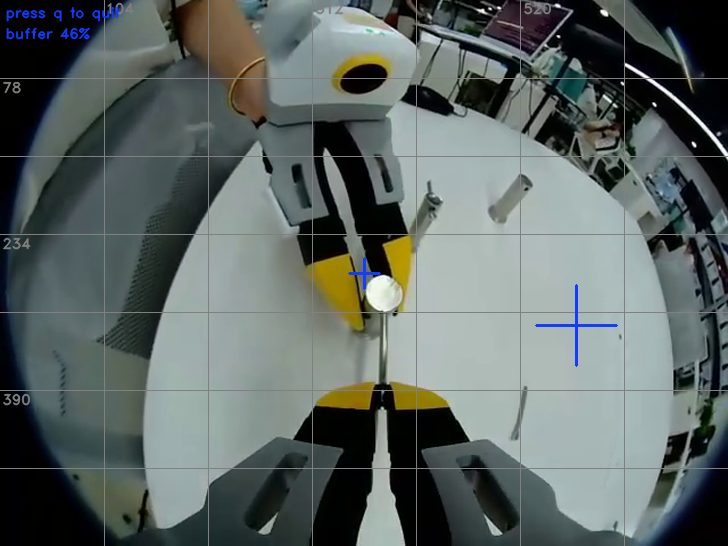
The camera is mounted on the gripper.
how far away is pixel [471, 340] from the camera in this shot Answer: 18.8 centimeters.
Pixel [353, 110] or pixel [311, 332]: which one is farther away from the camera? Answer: Pixel [311, 332].
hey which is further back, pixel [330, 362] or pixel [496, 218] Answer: Pixel [496, 218].
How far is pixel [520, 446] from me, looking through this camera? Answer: 15.0 centimeters.
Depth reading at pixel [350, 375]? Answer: 16.1 centimeters.
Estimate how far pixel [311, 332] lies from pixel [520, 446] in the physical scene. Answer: 21.3 centimeters.
